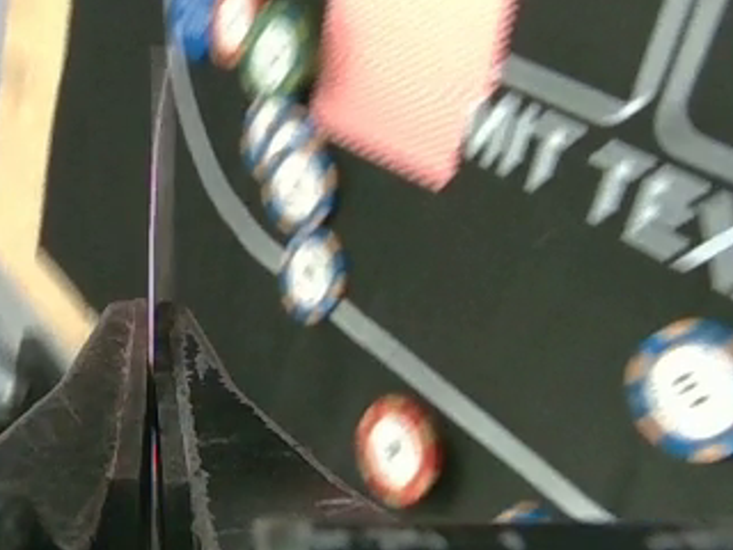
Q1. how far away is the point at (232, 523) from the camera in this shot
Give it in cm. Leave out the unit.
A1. 7

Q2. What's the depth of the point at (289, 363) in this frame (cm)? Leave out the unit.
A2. 48

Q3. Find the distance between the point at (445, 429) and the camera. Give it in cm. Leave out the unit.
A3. 40

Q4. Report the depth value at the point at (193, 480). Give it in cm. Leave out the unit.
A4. 8

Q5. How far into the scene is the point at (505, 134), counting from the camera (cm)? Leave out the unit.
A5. 37

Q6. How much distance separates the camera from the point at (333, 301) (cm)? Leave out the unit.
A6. 44

